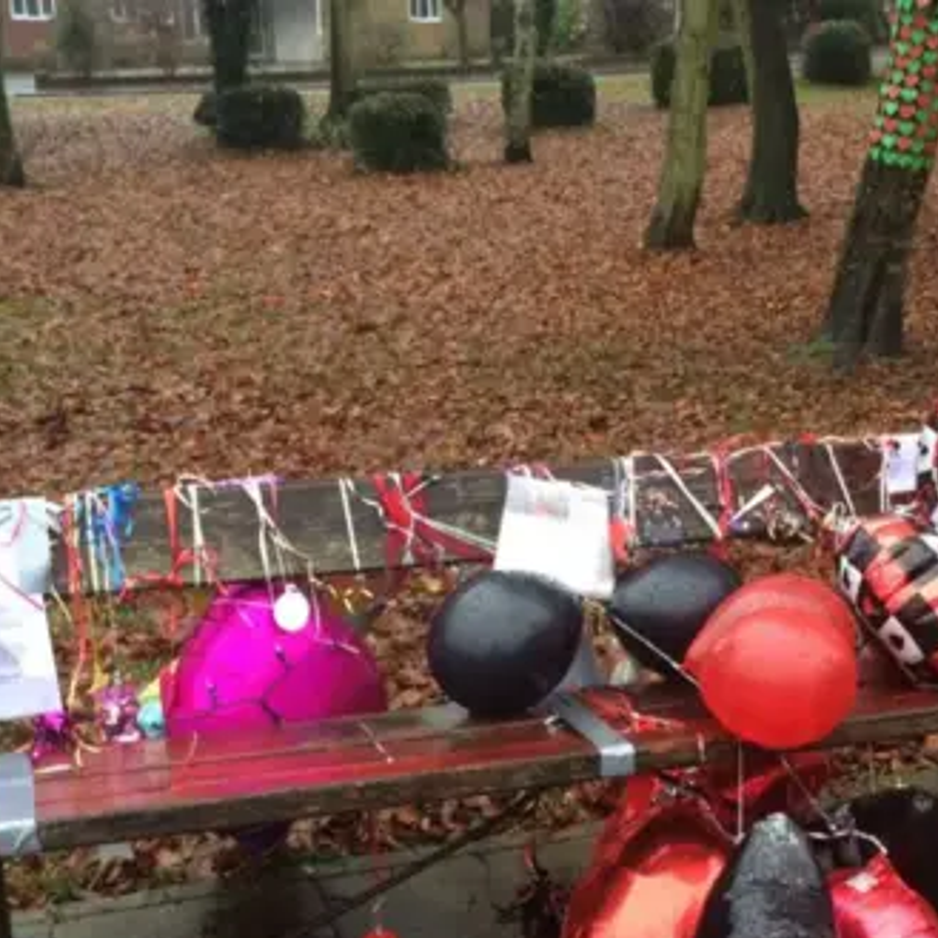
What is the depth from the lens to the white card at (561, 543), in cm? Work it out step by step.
Opposite edges: (584, 483), (584, 598)
True size across the line of sight ≈ 26.5 cm
Size in the image = 598 - 483 = 115 px
Focal length ≈ 1670 px
Distance from the camera = focal length × true size / size in the image = 1670 × 26.5 / 115 = 384.8 cm
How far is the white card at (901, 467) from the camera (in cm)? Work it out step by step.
Opposite edges: (899, 434), (899, 508)
True size across the line of sight ≈ 18.6 cm
Size in the image = 508 - 434 = 74 px
Distance from the camera = focal length × true size / size in the image = 1670 × 18.6 / 74 = 419.8 cm
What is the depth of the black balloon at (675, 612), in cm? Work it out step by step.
Opposite edges: (714, 553), (636, 659)
True size across the line of sight ≈ 28.6 cm
Size in the image = √((714 - 636)² + (659 - 553)²) = 132 px
Distance from the camera = focal length × true size / size in the image = 1670 × 28.6 / 132 = 361.8 cm
